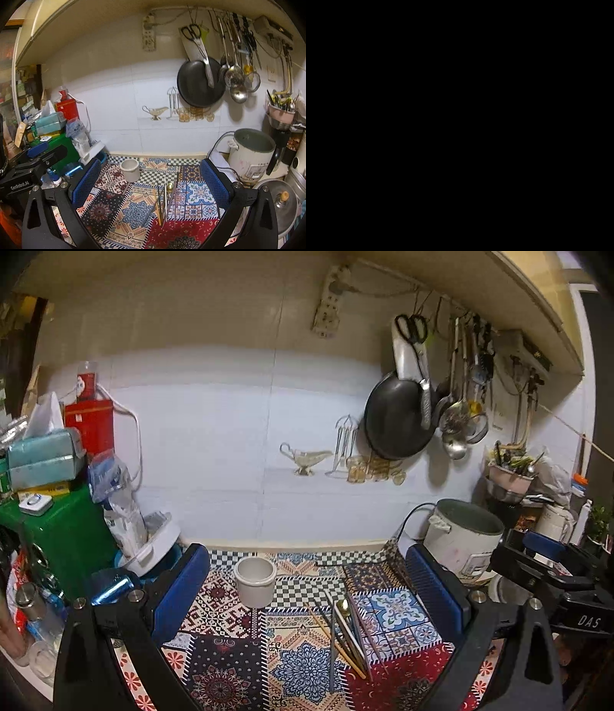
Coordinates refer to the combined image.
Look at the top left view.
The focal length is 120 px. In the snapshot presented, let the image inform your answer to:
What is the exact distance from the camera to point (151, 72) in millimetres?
522

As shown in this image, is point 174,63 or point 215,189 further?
point 174,63

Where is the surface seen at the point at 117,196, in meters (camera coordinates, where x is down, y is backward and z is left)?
(0.318, -0.453, 0.153)

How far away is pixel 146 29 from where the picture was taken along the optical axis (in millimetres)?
410

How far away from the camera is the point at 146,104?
0.588 m

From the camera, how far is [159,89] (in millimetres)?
546

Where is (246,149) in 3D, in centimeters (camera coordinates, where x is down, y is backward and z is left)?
(9.5, -35.0, -39.2)

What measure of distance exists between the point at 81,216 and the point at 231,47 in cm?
97.2

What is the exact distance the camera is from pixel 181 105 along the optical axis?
557 mm

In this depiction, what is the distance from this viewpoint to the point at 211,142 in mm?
592

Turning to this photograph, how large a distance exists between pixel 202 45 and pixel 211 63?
0.281 ft

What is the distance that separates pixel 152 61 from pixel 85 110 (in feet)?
1.635

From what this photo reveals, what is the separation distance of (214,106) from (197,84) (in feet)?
0.562

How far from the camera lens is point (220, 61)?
0.420 meters

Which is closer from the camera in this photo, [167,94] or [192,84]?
[192,84]

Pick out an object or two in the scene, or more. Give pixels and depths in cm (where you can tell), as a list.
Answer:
- small white cup (130,170): 50.0 cm
- pan (199,82): 42.7 cm
- lidded pot (277,197)
- gold spoon (170,187): 46.9 cm
- patterned mat (107,209): 38.2 cm
- rice cooker (250,155)

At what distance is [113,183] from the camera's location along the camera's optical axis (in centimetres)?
53.1

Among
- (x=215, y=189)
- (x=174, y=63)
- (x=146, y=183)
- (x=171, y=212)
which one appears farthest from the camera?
(x=146, y=183)
